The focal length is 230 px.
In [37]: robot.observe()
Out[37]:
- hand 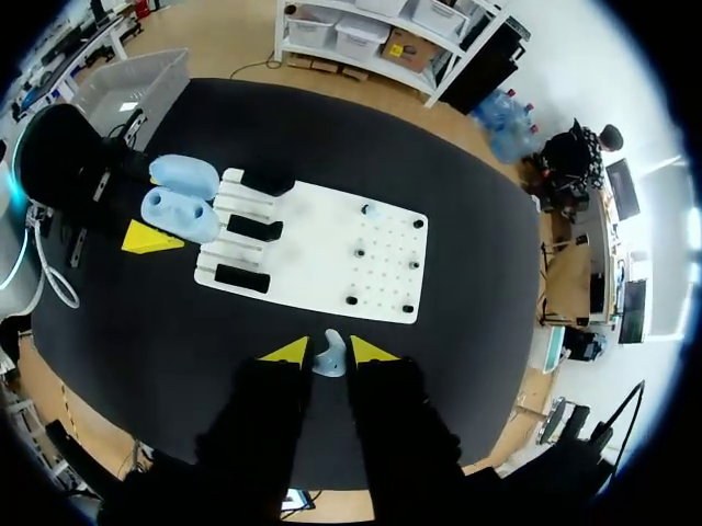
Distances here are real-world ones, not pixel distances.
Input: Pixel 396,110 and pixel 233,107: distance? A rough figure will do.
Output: 1356 millimeters
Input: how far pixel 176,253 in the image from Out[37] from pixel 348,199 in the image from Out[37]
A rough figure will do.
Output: 242 millimeters
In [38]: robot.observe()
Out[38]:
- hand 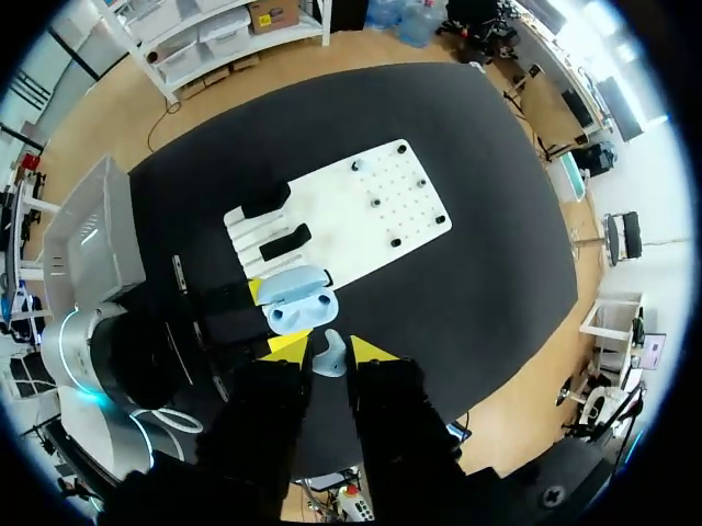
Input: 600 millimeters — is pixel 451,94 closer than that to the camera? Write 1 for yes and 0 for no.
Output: 1
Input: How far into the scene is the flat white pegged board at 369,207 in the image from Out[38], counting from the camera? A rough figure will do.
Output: 310 millimeters
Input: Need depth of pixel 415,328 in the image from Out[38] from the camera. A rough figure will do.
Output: 312 millimeters
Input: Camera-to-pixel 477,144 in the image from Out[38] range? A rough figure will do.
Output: 341 millimeters
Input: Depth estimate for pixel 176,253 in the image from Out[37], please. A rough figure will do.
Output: 250 millimeters
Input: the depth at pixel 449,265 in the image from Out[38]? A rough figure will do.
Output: 321 millimeters
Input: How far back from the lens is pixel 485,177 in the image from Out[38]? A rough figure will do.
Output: 337 millimeters
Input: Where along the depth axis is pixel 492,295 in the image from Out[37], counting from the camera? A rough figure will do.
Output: 346 millimeters
